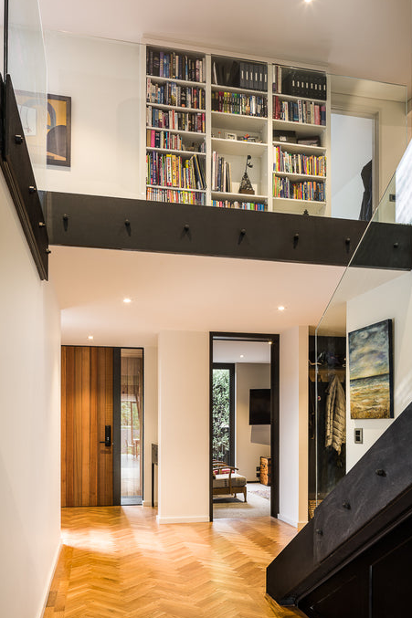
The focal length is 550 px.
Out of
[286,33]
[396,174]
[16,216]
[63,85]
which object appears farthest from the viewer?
[286,33]

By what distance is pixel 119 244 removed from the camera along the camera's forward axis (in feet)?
11.8

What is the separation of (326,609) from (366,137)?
3.34 meters

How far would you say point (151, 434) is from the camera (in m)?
8.53

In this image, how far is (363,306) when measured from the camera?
287cm

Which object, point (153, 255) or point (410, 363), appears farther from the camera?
point (153, 255)

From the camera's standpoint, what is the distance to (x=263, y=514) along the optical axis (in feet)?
24.9

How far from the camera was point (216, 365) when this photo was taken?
1141 centimetres

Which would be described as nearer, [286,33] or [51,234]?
[51,234]

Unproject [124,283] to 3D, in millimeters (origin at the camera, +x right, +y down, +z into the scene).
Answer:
(-670, -209, 4576)

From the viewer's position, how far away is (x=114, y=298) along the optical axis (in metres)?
5.21

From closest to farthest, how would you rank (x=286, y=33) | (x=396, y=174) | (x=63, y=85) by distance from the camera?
(x=396, y=174)
(x=63, y=85)
(x=286, y=33)

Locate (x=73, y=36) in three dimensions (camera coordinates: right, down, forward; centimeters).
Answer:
(-89, -183, 379)

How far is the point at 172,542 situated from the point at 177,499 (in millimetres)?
1067

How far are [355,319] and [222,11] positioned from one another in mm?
3398

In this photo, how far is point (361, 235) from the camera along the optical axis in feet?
13.4

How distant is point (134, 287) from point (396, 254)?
2619 millimetres

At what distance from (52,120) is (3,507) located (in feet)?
7.75

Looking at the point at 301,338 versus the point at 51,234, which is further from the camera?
the point at 301,338

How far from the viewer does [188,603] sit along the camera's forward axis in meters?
4.04

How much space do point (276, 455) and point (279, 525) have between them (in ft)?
3.13

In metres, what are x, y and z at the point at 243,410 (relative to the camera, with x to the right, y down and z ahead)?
(0.77, 2.08, 11.29)

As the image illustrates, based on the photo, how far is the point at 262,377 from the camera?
11.5 m
